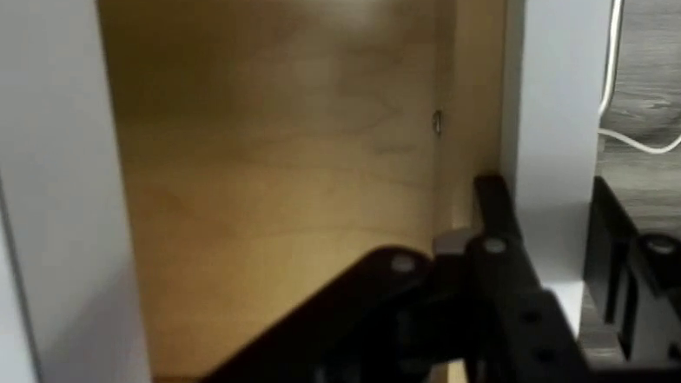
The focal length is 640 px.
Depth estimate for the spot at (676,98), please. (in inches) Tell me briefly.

The spot at (676,98) has a depth from the camera of 37.4 in.

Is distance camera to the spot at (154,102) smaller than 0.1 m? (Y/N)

N

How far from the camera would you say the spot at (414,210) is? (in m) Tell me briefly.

The spot at (414,210) has a depth from the camera of 0.244 m.

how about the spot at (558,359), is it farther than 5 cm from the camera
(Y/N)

Y

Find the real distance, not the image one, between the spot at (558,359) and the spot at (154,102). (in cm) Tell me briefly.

The real-world distance between the spot at (558,359) and the spot at (154,102) is approximately 18.3 cm.

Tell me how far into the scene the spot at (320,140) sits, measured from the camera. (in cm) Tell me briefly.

The distance from the camera to the spot at (320,140) is 23.5 cm.

